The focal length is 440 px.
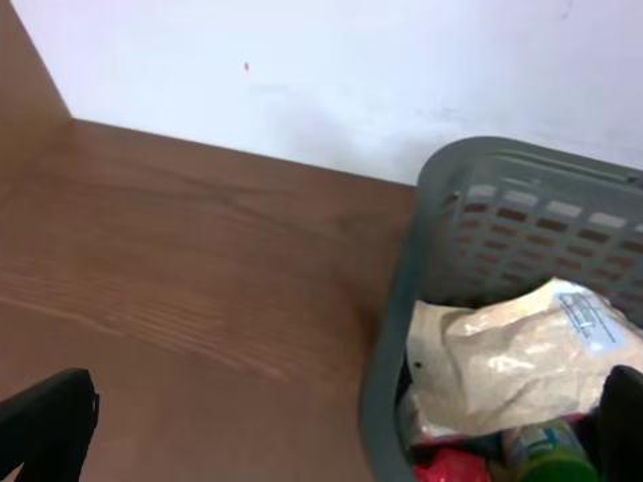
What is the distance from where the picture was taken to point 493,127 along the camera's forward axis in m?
0.588

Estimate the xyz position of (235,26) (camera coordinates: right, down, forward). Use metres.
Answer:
(-0.111, -0.275, 0.551)

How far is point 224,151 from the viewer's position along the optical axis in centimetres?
73.8

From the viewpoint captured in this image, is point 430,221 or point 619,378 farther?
point 430,221

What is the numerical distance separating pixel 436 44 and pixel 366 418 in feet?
1.443

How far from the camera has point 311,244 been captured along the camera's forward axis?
642 millimetres

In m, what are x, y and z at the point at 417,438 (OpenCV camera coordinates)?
(0.088, 0.182, 0.402)

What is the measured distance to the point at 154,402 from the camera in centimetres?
50.4

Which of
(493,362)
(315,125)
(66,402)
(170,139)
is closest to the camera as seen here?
(66,402)

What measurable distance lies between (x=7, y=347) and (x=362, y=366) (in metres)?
0.450

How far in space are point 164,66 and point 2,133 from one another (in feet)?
0.866

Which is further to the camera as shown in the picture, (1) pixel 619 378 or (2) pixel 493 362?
(2) pixel 493 362

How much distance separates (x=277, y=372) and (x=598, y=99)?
50.5 centimetres

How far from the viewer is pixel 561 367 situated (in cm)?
38.9

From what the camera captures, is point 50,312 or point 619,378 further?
point 50,312

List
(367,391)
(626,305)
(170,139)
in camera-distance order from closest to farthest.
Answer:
(367,391), (626,305), (170,139)

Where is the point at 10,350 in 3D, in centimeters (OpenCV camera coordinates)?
(-39.3, 13.8, 53.0)

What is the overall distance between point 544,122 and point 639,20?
142 millimetres

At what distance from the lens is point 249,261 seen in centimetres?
62.0

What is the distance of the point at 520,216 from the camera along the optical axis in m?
0.401

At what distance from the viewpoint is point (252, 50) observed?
0.575 m

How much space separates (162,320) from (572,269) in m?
0.478

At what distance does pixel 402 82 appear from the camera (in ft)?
1.850
